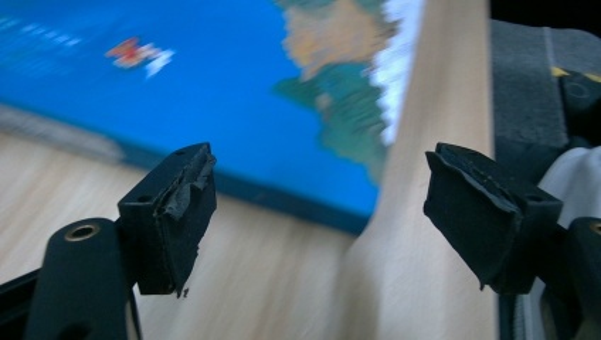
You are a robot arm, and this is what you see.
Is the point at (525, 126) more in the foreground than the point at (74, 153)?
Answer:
no
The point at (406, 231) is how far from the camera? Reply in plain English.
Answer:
Roughly 0.147 metres.
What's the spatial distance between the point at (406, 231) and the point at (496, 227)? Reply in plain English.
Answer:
It comes to 0.077 metres.
